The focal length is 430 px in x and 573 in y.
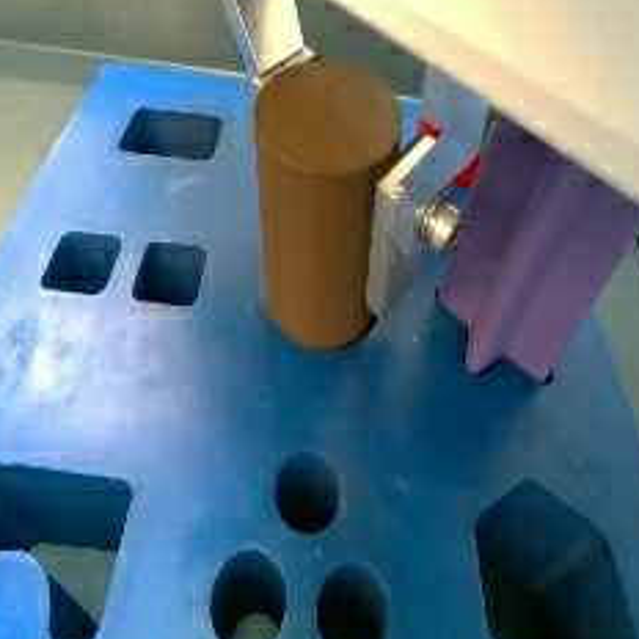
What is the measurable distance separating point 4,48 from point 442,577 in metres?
0.40

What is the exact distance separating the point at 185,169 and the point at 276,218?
82mm

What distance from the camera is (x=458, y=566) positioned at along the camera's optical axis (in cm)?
11.5

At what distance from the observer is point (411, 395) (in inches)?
5.54

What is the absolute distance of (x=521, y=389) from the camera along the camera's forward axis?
146mm

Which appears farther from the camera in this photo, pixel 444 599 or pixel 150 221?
pixel 150 221

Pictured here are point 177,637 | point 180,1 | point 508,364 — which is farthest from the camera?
point 180,1

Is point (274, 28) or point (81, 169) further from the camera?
point (81, 169)

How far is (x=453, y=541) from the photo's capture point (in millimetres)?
118

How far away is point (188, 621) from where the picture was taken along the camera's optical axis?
10.3 cm

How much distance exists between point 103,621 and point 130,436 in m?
0.04

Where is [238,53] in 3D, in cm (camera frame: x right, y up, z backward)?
(-6.2, 15.3, -32.7)

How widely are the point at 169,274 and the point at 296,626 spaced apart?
0.11m

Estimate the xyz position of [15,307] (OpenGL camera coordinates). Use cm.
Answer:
(-10.3, 0.3, -14.4)

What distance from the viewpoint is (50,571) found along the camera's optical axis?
0.15 metres

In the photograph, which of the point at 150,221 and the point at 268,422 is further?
the point at 150,221

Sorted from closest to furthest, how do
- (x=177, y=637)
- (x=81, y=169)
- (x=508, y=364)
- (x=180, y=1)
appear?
(x=177, y=637)
(x=508, y=364)
(x=81, y=169)
(x=180, y=1)

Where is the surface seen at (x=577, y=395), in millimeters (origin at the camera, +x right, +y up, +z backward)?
(88, -19, -146)

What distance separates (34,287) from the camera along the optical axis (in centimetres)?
14.9

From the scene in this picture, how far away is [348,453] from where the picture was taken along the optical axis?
0.13 m

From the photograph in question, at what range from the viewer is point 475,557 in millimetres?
116

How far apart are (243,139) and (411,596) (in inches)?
6.33

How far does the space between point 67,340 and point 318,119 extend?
0.10m
